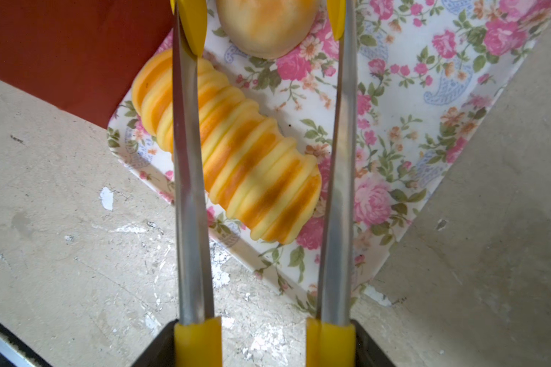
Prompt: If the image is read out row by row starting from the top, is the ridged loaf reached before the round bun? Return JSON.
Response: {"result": "no"}

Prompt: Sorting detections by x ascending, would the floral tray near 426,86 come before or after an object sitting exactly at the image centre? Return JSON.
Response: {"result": "after"}

